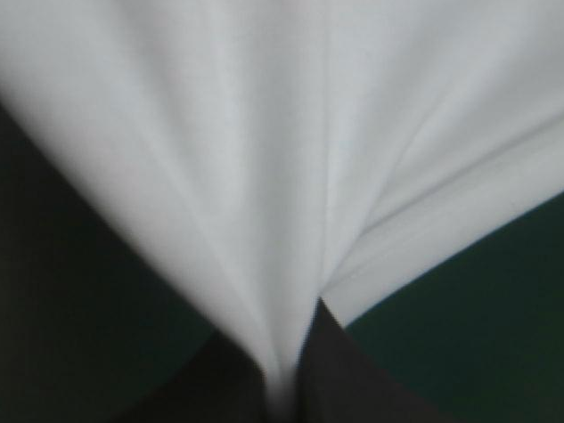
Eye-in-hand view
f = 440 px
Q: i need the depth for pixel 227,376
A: 0.072 m
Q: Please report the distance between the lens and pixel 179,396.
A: 0.066 m
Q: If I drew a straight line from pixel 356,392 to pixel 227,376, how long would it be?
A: 0.020 m
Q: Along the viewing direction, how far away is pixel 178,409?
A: 0.063 m
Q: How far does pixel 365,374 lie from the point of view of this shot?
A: 0.073 m
